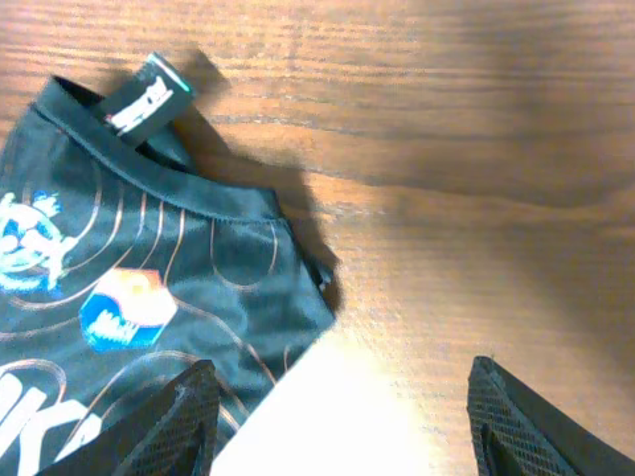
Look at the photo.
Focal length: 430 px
| depth reading for point (x=252, y=132) | 0.238 metres |
| range point (x=252, y=132) to point (x=422, y=56) | 0.103 metres |
| point (x=416, y=160) depth value | 0.227 metres |
| point (x=548, y=110) depth estimate | 0.223 metres |
| distance camera to point (x=193, y=159) | 0.239 metres |
| point (x=193, y=159) to point (x=303, y=216) straight line | 0.069 metres |
| farther item, point (x=48, y=146) vs point (x=422, y=56) | point (x=422, y=56) |
| point (x=303, y=216) depth estimate | 0.229 metres |
